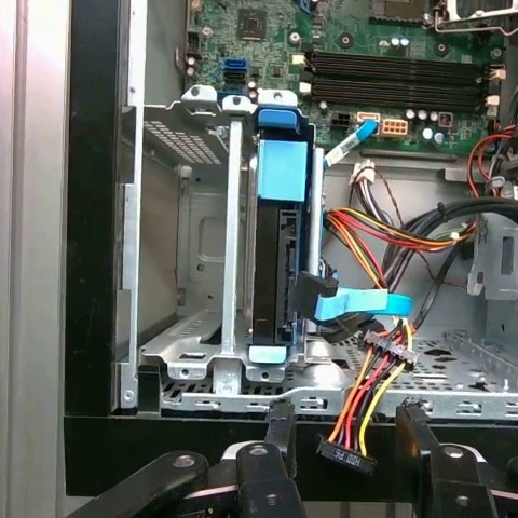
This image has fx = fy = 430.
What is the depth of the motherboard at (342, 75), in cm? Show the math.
Actual size ≈ 22.9 cm
Edge pixels: (185, 72), (494, 79)
Size in pixels = √((494 - 185)² + (79 - 72)²) = 309 px
Depth = focal length × actual size / size in pixels = 430 × 22.9 / 309 = 31.9 cm
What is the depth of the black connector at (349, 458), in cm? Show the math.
Actual size ≈ 2.4 cm
Edge pixels: (318, 446), (373, 468)
Size in pixels = √((373 - 318)² + (468 - 446)²) = 59 px
Depth = focal length × actual size / size in pixels = 430 × 2.4 / 59 = 17.5 cm
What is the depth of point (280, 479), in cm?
8.9
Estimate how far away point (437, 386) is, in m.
0.228
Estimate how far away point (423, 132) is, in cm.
32.4
